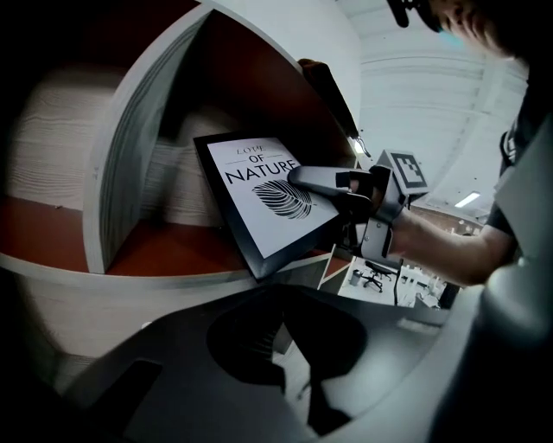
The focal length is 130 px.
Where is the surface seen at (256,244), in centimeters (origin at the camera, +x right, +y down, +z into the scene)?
(-2.1, 2.3, 12.3)

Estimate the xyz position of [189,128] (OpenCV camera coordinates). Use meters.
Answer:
(-0.129, -0.135, 0.145)

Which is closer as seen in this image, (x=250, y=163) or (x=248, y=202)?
(x=248, y=202)

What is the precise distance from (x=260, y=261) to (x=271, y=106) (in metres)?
0.212

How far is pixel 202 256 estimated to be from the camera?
0.362ft

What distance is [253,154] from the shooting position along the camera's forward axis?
0.171 meters

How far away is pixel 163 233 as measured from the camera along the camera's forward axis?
126mm

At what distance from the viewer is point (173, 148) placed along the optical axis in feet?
0.459

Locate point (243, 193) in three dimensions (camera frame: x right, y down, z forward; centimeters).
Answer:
(-3.9, -3.1, 14.1)

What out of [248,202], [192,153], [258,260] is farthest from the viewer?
[192,153]

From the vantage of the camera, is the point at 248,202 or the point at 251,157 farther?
the point at 251,157

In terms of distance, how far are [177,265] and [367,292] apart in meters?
4.028

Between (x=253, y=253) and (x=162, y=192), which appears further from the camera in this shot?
(x=162, y=192)

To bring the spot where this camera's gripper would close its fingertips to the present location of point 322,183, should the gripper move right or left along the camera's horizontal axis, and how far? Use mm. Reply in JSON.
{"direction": "right", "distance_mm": 46}

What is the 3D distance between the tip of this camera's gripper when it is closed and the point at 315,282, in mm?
193

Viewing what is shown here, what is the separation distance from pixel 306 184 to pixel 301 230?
59 millimetres

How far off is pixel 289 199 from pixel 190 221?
0.154m

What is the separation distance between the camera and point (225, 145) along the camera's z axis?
0.160 m

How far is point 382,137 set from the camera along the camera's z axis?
1.960 meters

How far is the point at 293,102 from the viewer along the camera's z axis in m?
0.140

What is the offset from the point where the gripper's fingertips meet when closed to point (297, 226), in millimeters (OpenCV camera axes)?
(14, -47, 39)

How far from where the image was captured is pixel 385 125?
1.704 metres

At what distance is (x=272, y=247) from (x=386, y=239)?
0.133 m

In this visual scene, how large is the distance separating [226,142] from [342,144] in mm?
199

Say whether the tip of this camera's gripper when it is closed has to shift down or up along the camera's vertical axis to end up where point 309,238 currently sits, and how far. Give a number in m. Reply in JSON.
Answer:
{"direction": "up", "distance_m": 0.033}

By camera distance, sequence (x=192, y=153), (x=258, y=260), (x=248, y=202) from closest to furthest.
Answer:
(x=258, y=260) < (x=248, y=202) < (x=192, y=153)

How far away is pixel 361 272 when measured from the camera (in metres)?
3.095
